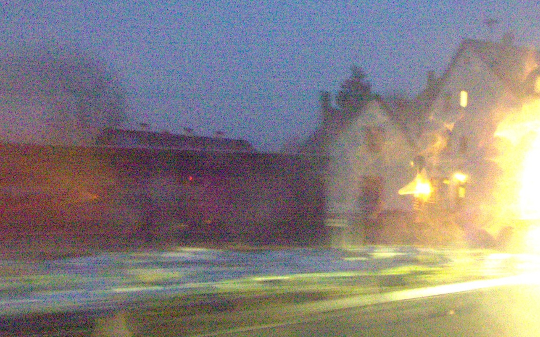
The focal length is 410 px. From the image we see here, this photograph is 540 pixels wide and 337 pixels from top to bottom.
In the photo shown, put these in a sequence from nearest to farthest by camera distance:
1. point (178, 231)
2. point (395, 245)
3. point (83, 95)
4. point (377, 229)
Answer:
point (395, 245)
point (178, 231)
point (377, 229)
point (83, 95)

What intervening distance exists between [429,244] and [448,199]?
25464mm

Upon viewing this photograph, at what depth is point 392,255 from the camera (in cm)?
1074

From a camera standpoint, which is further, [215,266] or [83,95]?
[83,95]

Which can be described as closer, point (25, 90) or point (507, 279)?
point (507, 279)

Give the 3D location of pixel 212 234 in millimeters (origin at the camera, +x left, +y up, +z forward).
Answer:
(3336, -3802, 24853)

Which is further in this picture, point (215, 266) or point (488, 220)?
point (488, 220)

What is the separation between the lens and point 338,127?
2659cm

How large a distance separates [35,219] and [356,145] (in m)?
18.5

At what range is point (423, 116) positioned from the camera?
39956 millimetres

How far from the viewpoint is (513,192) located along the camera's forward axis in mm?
28468

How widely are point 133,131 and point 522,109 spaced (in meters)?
32.1

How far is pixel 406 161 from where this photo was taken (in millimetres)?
26714

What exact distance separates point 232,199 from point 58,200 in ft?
30.1

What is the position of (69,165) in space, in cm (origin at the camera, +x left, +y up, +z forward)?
(1065, 10, 2383)

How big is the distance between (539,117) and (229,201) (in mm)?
23101

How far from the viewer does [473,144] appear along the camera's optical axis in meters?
32.6

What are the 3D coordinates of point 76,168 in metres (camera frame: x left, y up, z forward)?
(10.34, -0.08, 23.86)

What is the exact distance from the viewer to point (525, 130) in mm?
28594

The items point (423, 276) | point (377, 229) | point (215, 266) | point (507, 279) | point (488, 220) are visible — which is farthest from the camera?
point (488, 220)

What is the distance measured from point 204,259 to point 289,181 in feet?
50.3

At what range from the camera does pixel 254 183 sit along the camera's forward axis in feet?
83.2

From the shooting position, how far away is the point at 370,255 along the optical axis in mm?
10513
